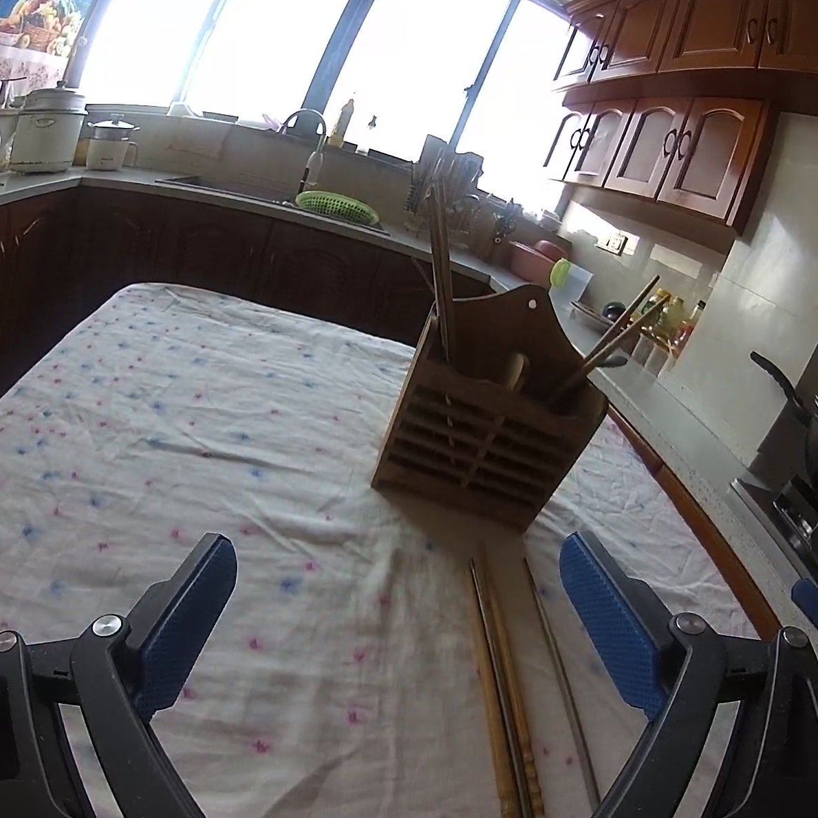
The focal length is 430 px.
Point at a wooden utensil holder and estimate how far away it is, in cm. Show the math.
Pixel: (481, 448)
Opposite edges: (463, 510), (544, 289)
Size in pixels = sqrt((544 - 463)^2 + (510 - 289)^2) = 235 px
True size: about 21.3 cm
Depth = focal length * true size / size in pixels = 430 * 21.3 / 235 = 39.0 cm
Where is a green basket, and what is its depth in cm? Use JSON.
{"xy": [324, 203], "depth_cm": 141.0}
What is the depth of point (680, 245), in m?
1.29
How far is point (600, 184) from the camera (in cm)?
147.7
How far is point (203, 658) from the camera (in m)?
0.19
